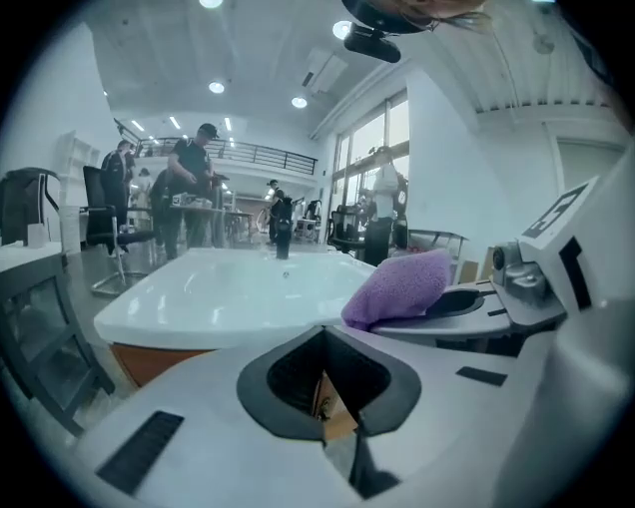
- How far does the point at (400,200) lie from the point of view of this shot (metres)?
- 1.39 meters
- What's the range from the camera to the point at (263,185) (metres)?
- 4.88 meters
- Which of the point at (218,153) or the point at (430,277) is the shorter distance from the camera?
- the point at (430,277)
